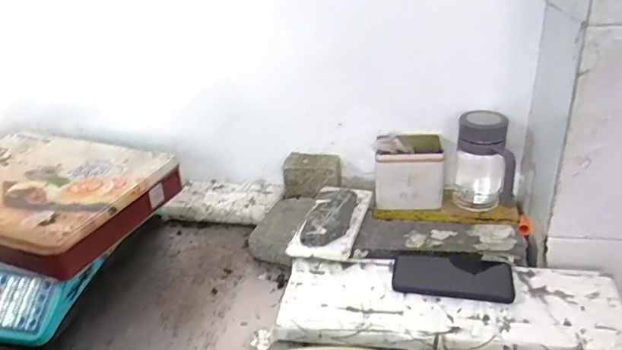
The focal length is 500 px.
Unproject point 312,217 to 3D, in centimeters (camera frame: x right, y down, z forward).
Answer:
(0.3, 7.2, 84.3)

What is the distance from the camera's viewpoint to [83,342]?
0.726 metres

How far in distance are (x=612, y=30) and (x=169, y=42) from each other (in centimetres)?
80.1

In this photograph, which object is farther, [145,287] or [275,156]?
[275,156]

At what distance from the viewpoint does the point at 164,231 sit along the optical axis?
3.198 ft

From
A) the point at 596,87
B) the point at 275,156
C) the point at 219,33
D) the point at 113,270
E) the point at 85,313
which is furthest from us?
the point at 275,156

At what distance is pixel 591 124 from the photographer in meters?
0.679

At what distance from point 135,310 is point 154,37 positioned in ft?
1.872

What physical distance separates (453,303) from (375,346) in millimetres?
126

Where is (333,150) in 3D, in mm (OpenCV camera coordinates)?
(45, -50, 1010)

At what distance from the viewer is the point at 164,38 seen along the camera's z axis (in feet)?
3.442

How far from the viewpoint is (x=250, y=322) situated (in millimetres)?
739

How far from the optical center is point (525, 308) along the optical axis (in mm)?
683

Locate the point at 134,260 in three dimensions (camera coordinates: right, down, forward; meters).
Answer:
(-0.317, 0.154, 0.905)

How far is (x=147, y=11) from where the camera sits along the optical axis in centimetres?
102.1

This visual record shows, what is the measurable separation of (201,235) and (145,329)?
254 mm

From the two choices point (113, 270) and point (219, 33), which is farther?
point (219, 33)

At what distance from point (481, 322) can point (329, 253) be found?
0.796 feet

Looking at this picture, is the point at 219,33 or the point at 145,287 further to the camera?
the point at 219,33

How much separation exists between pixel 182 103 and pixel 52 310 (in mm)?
559

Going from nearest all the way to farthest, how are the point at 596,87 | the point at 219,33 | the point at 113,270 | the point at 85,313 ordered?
the point at 596,87 → the point at 85,313 → the point at 113,270 → the point at 219,33

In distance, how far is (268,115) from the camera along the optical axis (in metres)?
1.049

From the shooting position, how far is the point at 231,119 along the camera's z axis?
1103 millimetres
